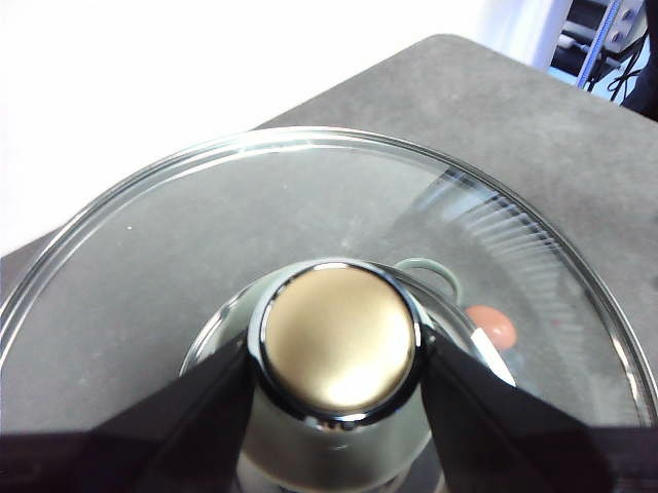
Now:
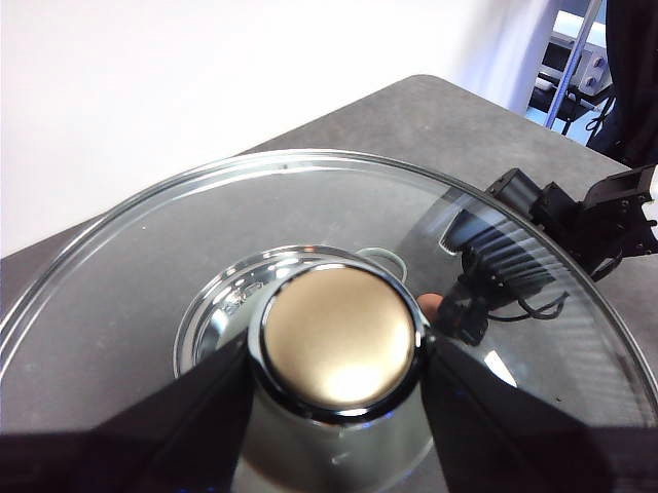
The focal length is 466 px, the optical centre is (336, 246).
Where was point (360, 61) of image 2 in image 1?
[375, 20]
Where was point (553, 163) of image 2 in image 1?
[603, 136]
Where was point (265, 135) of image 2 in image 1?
[269, 112]
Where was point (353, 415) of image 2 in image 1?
moved
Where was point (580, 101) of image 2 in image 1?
[606, 59]
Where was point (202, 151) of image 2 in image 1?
[197, 135]
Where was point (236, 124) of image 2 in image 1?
[236, 101]
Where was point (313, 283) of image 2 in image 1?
moved
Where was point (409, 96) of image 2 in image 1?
[430, 60]
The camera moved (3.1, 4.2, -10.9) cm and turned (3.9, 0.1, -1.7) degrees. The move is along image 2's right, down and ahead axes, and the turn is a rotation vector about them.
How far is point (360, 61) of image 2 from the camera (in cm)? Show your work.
In image 1: (375, 20)
Lens distortion: small
Without the rotation = (375, 20) rotated by (-3.9, -0.1, 1.7) degrees = (379, 59)
Shift in x = 379 - 360 = 19 px
Pixels from centre = 379 - 336 = 43 px
Depth = (focal length * move right - pixels from centre * move ahead) / shift = (466 * 3.1 - 43 * (-10.9)) / 19 = (1444.6 - (-468.7)) / 19 = 1913.3 / 19 = 100.7 cm
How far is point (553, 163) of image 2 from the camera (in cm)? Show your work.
In image 1: (603, 136)
Lens distortion: small
Without the rotation = (603, 136) rotated by (-3.9, -0.1, 1.7) degrees = (601, 177)
Shift in x = 601 - 553 = 48 px
Pixels from centre = 601 - 336 = 265 px
Depth = (focal length * move right - pixels from centre * move ahead) / shift = (466 * 3.1 - 265 * (-10.9)) / 48 = (1444.6 - (-2888.5)) / 48 = 4333.1 / 48 = 90.3 cm
